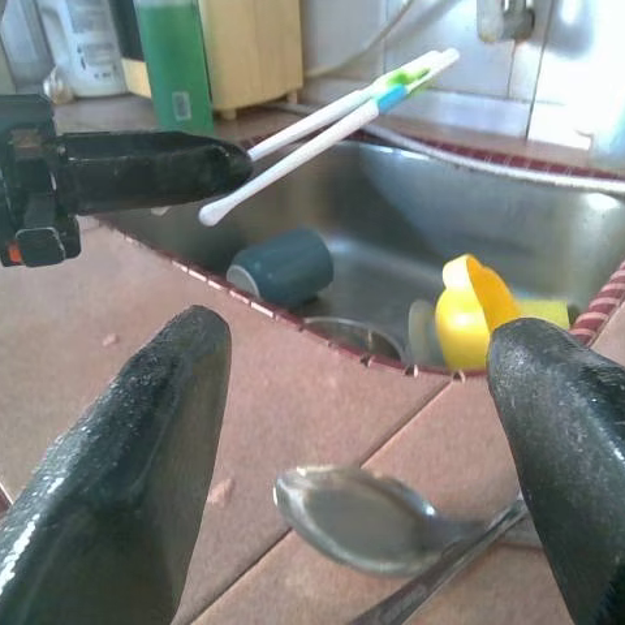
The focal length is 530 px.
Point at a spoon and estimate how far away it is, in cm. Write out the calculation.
Position in the image: (367, 521)
Edges: (277, 478), (441, 556)
Span in pixels = √((441 − 277)² + (556 − 478)²) = 182 px
Physical span ≈ 5.8 cm
Distance from the camera = focal length × physical span ÷ span in pixels = 530 × 5.8 ÷ 182 = 16.9 cm
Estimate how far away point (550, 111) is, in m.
0.53
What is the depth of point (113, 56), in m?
0.79
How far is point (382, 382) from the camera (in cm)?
23.4
